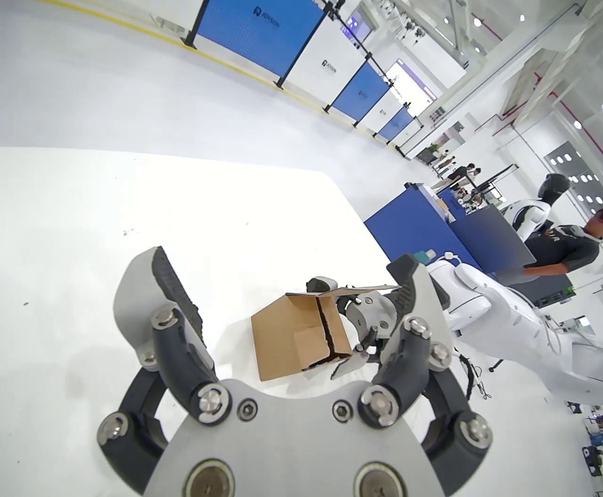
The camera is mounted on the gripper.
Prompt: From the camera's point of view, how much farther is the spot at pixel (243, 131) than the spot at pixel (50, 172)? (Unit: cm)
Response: 173.3 cm

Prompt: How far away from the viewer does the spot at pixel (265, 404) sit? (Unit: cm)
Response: 6.0 cm

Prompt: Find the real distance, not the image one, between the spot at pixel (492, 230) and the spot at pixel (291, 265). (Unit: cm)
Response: 97.6 cm

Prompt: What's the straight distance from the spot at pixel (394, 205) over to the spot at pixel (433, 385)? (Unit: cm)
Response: 107.9 cm

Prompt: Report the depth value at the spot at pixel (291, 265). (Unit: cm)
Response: 40.4 cm

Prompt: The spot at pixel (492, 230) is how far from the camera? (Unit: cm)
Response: 89.9 cm

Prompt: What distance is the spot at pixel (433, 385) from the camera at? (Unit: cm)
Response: 7.6 cm

